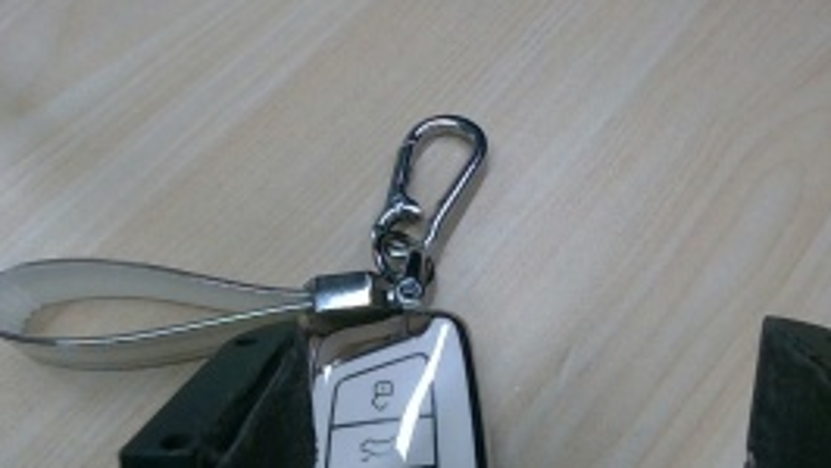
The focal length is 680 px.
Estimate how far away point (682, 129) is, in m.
0.182
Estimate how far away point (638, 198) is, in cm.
17.4
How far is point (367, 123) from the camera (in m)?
0.184
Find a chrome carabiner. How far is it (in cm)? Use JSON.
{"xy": [404, 254], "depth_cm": 15.8}
